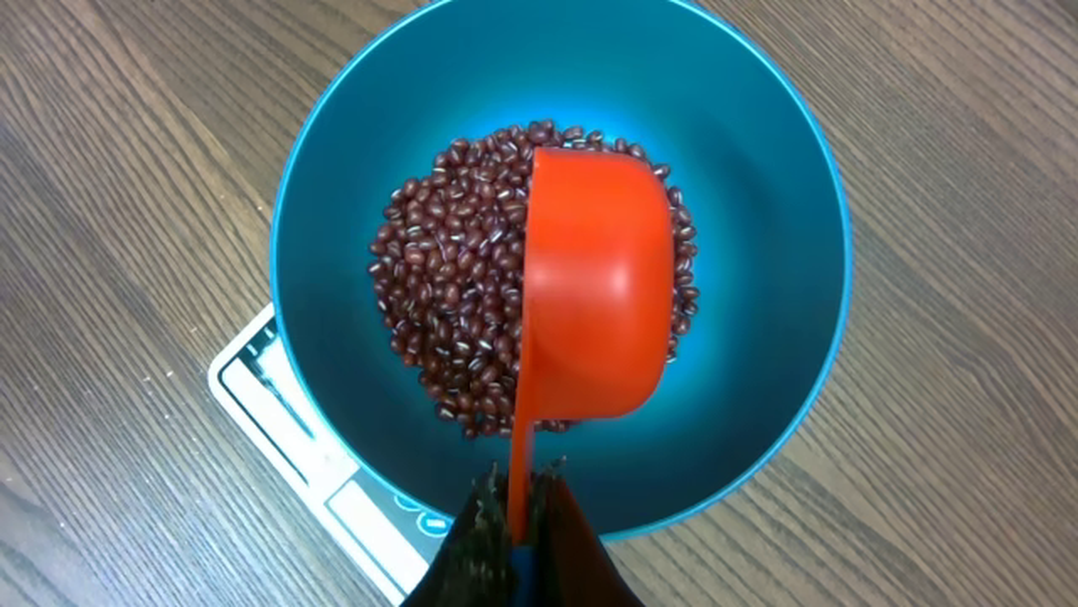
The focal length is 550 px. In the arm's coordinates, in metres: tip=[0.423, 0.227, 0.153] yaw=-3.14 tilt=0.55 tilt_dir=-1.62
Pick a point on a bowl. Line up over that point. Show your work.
Bowl: pixel (637, 68)
Where the gripper would land: (526, 429)
Gap right in the image: about 0.036 m
Gap up in the image: about 0.124 m
Image right, in the arm's axes = (cos(yaw), sin(yaw)) = (cos(-3.14), sin(-3.14)) = (-1.000, -0.002)
Image up, in the arm's axes = (-sin(yaw), cos(yaw)) = (0.002, -1.000)
Move = gap right * image right + gap up * image up = 0.036 * (-1.000, -0.002) + 0.124 * (0.002, -1.000) = (-0.036, -0.124) m
Target = tip + move = (0.423, 0.227) + (-0.036, -0.124) = (0.387, 0.103) m
Distance to move = sqrt((-0.036)^2 + (-0.124)^2) = 0.129 m
Already lined up (within 0.02 m)? 0.129 >= 0.02, so no
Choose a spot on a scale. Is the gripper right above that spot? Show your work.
Scale: pixel (388, 531)
Where the gripper would land: (526, 429)
Gap right in the image: about -0.057 m
Gap up in the image: about -0.046 m
Image right, in the arm's axes = (cos(yaw), sin(yaw)) = (cos(-3.14), sin(-3.14)) = (-1.000, -0.002)
Image up, in the arm's axes = (-sin(yaw), cos(yaw)) = (0.002, -1.000)
Move = gap right * image right + gap up * image up = -0.057 * (-1.000, -0.002) + (-0.046) * (0.002, -1.000) = (0.057, 0.046) m
Target = tip + move = (0.423, 0.227) + (0.057, 0.046) = (0.480, 0.273) m
Distance to move = sqrt(0.057^2 + 0.046^2) = 0.073 m
Lined up (within 0.02 m)? 0.073 >= 0.02, so no
